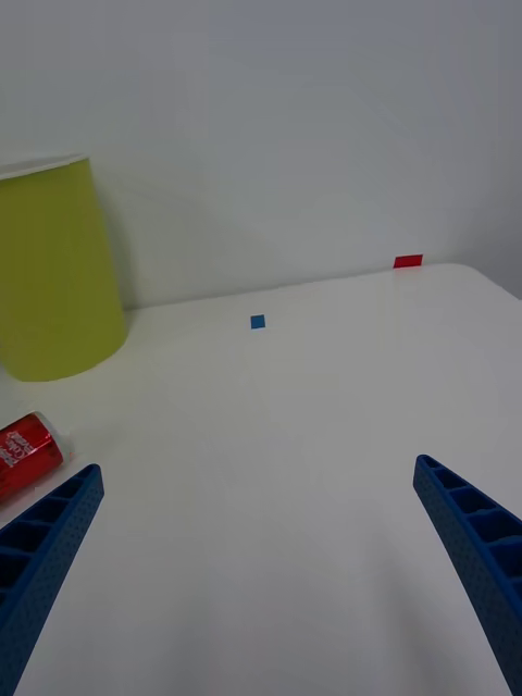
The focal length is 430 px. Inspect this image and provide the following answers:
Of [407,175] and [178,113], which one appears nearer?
[178,113]

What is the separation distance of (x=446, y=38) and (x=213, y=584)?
63.1cm

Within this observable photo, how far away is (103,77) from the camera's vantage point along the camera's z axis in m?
0.504

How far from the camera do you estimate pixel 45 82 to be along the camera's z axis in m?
0.502

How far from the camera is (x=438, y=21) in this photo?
1.637ft

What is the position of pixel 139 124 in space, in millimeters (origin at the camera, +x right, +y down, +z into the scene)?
(-147, -285, 533)

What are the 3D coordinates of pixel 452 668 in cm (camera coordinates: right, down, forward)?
(10.2, 16.4, 21.9)

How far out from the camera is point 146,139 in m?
0.543

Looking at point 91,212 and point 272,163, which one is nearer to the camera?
point 91,212

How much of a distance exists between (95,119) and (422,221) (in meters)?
0.471

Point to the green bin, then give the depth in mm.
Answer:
(56, 266), 447 mm

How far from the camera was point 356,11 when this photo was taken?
489 millimetres

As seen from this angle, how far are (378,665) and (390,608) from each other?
0.104 feet

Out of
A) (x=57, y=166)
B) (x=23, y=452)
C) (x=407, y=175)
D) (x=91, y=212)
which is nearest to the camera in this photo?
(x=23, y=452)

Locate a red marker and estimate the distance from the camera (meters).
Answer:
(408, 262), 0.668 meters

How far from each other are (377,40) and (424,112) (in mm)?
106

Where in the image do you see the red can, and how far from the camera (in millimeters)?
(22,456), 343 millimeters

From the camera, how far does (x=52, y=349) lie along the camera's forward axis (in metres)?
0.489

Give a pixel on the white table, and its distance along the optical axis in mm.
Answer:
(306, 435), 379 mm

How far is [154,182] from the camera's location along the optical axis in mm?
571

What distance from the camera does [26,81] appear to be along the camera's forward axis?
0.499 metres

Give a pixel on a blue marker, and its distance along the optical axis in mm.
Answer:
(258, 323), 571 mm
